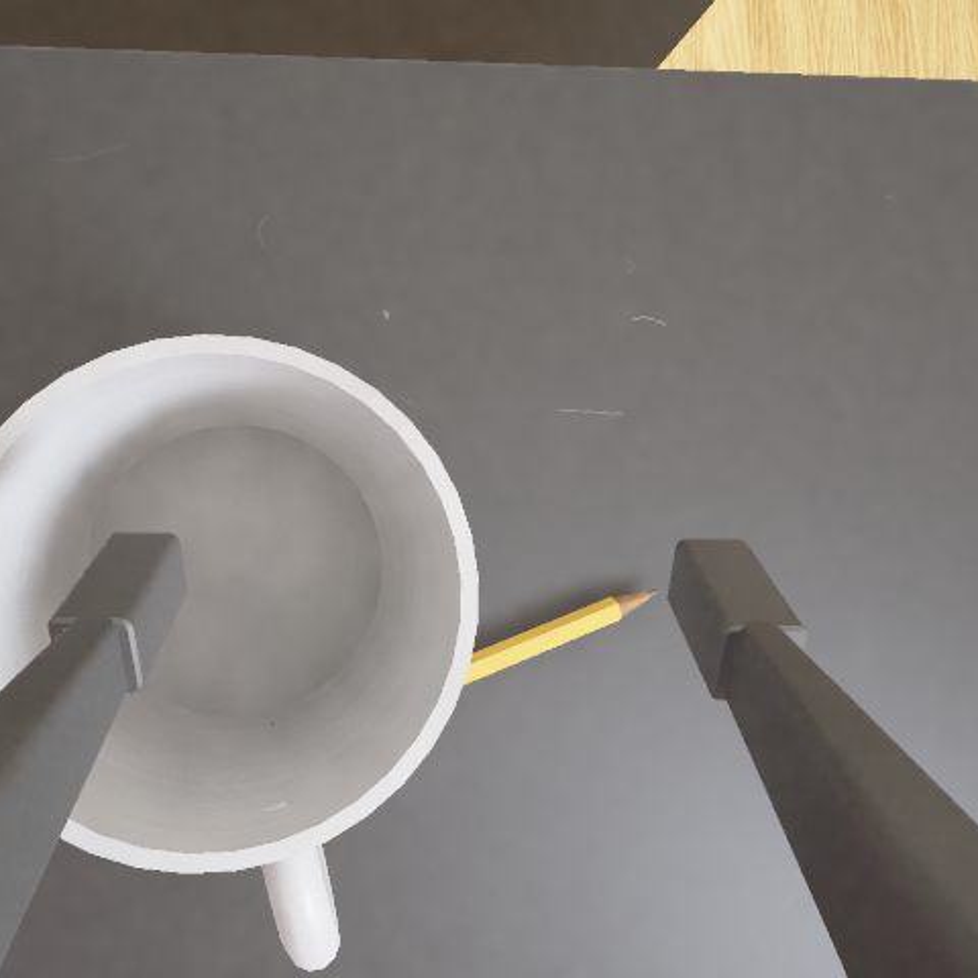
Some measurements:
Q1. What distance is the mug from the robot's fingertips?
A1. 118mm

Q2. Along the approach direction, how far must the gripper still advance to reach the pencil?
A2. 94mm

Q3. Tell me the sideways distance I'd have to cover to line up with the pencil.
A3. right: 36mm

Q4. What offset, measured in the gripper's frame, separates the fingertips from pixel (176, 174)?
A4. left: 71mm, up: 40mm and forward: 144mm

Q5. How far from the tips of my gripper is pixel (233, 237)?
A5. 151mm

